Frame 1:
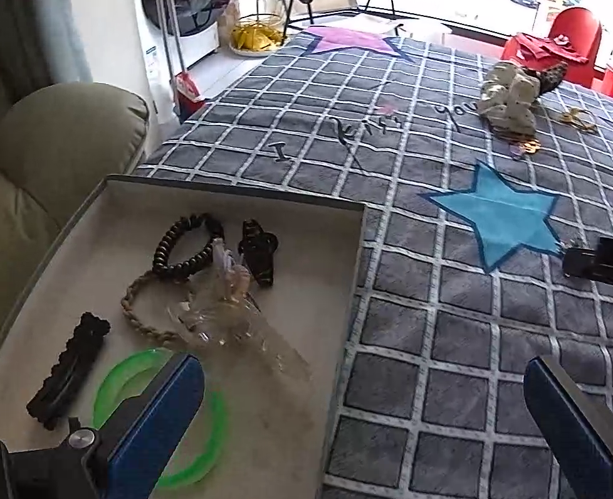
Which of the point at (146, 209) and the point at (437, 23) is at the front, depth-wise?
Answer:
The point at (146, 209).
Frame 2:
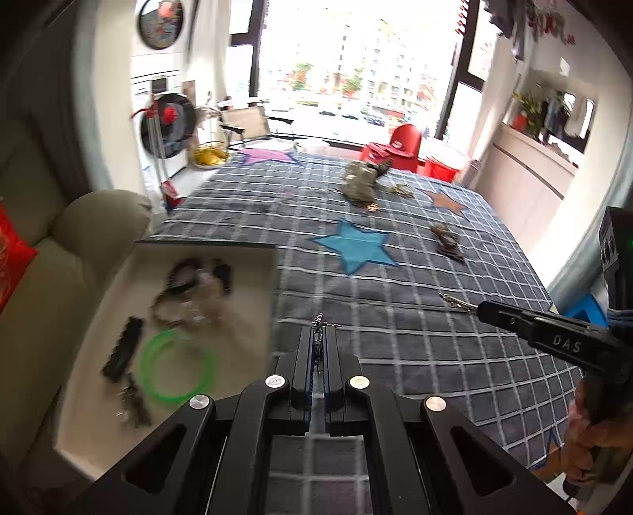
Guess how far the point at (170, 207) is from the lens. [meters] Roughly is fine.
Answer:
~1.18 m.
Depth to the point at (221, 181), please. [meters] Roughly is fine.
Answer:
~0.47 m.
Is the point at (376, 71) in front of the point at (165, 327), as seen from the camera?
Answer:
No.
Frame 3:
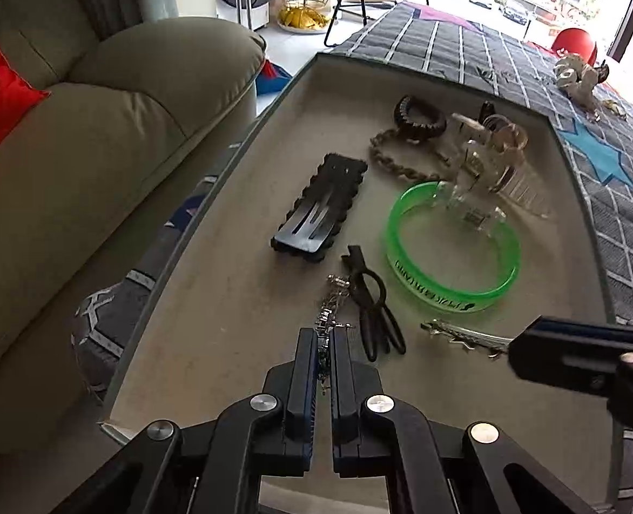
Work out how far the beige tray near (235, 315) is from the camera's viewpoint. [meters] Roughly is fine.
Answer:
~0.14 m.
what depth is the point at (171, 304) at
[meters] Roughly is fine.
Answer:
~0.13 m.
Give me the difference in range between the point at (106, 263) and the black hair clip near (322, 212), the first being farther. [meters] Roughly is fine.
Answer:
~0.25 m.
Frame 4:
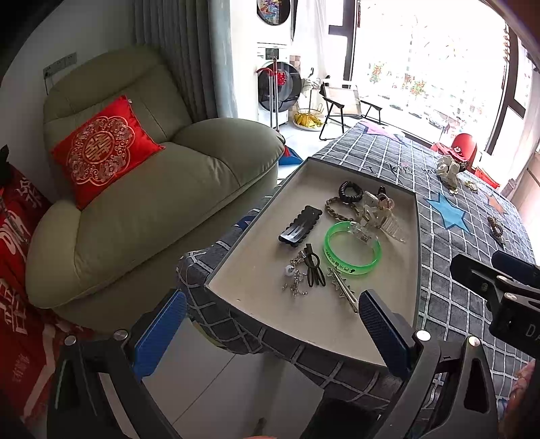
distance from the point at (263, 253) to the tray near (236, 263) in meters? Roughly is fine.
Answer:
~0.04 m.
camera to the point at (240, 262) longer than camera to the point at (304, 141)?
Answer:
No.
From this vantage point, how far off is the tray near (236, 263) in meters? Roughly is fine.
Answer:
~0.23 m.
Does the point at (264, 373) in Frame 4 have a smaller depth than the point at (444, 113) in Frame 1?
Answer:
No.
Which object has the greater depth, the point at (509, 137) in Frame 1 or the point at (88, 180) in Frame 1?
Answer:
The point at (88, 180) in Frame 1.
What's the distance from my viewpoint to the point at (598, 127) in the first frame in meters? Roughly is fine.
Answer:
~0.39 m.
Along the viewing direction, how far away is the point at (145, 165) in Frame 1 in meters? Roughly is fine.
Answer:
~0.34 m.
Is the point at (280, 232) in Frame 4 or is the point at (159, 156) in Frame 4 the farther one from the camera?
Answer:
The point at (159, 156) in Frame 4.
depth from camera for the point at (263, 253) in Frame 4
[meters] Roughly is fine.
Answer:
~0.25 m.
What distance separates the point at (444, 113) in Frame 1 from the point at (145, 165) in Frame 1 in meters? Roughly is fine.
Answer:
~0.32 m.
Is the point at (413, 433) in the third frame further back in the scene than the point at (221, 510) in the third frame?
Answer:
Yes.
